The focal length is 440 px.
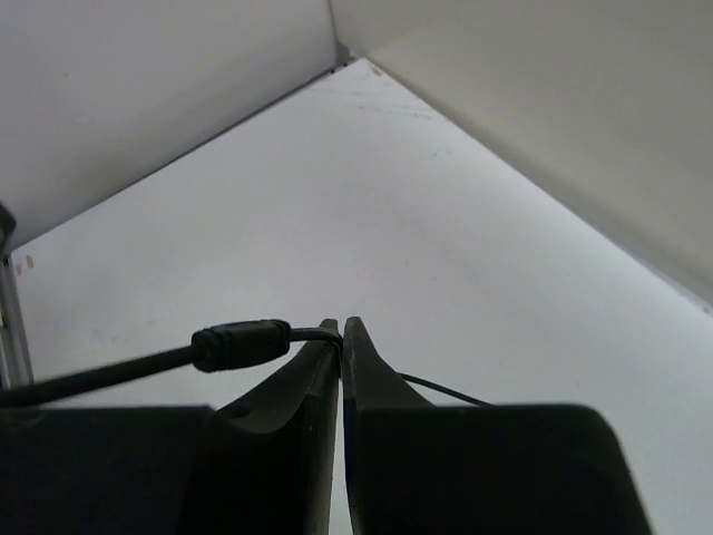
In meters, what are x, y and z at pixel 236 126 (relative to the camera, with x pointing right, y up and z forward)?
(-0.217, 0.256, 0.780)

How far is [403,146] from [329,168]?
12.0cm

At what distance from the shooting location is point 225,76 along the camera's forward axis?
2.662 feet

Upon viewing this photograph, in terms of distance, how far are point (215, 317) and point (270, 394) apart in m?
0.516

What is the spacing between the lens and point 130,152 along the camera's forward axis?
79.7cm

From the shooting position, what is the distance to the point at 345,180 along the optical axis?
0.664 metres

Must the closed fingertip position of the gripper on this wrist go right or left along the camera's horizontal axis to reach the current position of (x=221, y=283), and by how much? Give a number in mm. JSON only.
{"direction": "left", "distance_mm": 182}

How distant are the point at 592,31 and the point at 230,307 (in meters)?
0.509

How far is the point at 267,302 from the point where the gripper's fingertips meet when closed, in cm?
43.6

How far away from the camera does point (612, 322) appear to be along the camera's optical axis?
1.579ft

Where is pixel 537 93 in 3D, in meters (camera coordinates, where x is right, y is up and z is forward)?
(0.216, 0.214, 0.527)

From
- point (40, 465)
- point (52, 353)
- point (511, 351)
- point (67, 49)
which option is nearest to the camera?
point (40, 465)

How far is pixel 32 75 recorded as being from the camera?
0.639 m

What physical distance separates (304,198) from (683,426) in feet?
1.724

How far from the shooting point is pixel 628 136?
0.458 m

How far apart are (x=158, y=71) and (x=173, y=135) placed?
11.9 cm

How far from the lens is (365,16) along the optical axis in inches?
29.37

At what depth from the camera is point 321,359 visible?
11.0 centimetres

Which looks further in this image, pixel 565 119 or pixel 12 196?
pixel 12 196

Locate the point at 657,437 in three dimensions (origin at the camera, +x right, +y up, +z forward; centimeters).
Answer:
(28.5, -15.9, 41.5)

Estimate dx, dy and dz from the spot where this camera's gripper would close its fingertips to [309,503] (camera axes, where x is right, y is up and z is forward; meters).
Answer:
(-0.002, -0.015, -0.086)

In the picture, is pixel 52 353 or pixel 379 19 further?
pixel 379 19

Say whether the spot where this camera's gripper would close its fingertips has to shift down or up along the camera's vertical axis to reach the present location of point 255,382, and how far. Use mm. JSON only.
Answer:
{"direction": "down", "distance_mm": 112}

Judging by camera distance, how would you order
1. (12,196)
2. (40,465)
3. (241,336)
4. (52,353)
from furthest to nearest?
1. (12,196)
2. (52,353)
3. (241,336)
4. (40,465)

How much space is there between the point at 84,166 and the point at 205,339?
0.819 metres

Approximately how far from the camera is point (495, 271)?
1.769 feet
